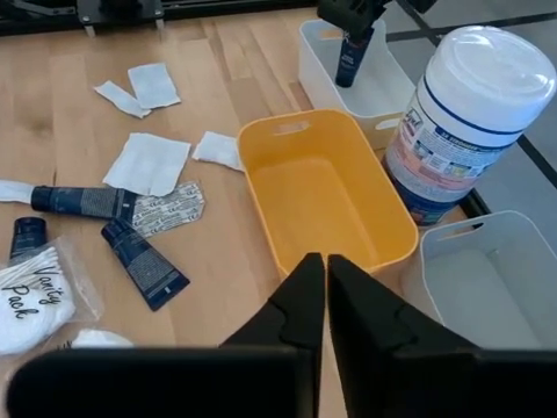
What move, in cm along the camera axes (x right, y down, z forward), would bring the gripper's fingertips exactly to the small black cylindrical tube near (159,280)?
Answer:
[-14.8, 5.8, 28.0]
